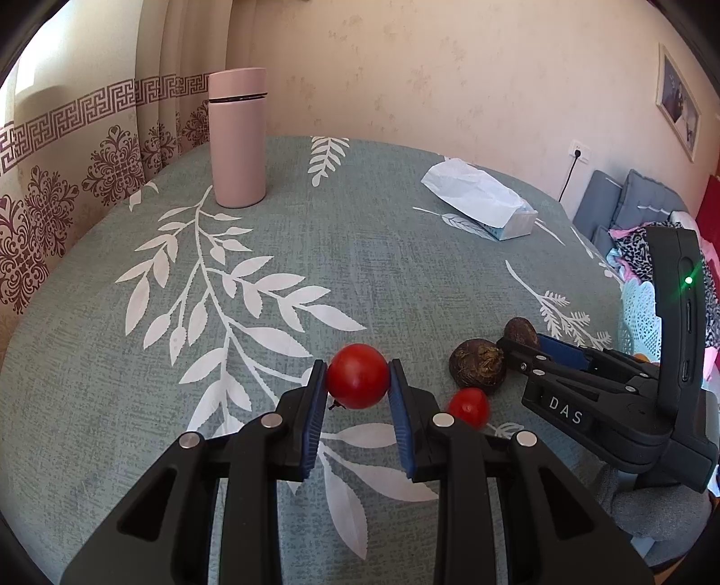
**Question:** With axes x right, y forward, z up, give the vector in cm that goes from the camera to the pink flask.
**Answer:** (-11.5, 19.3, 19.6)

